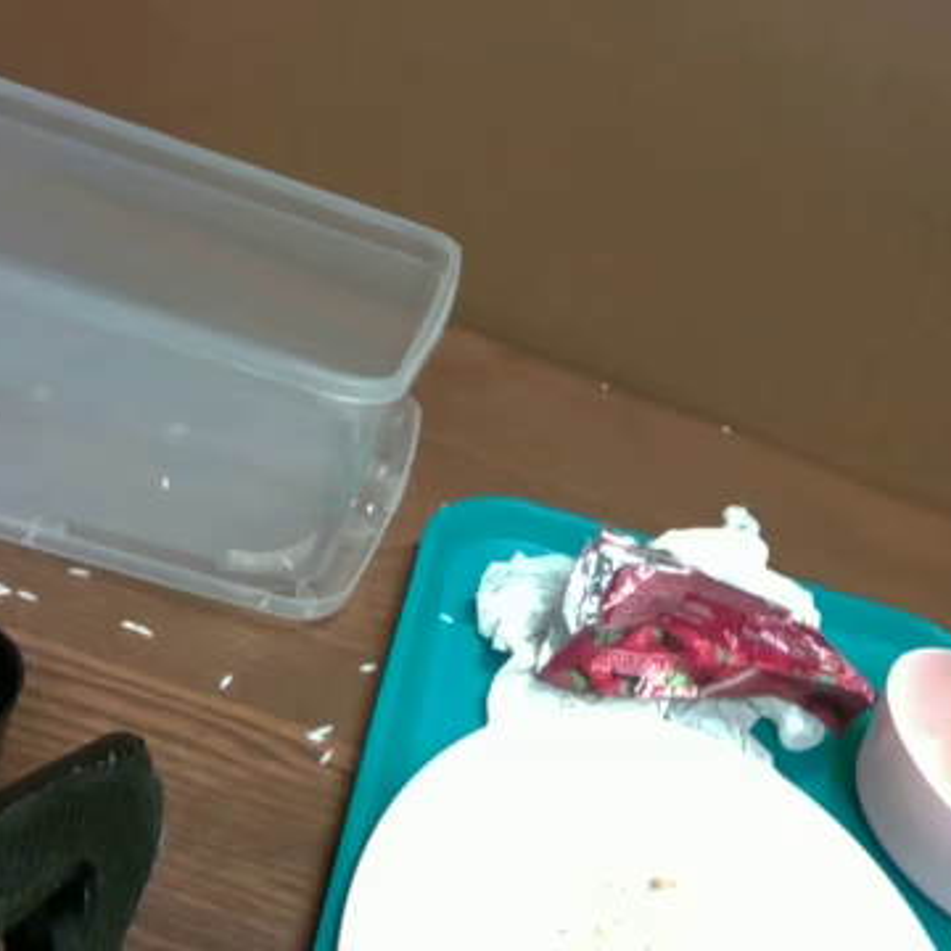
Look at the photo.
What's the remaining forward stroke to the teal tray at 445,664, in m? 0.195 meters
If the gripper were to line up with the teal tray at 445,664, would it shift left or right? Left
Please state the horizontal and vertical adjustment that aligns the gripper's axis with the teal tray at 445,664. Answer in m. 0.050 meters left and 0.138 meters down
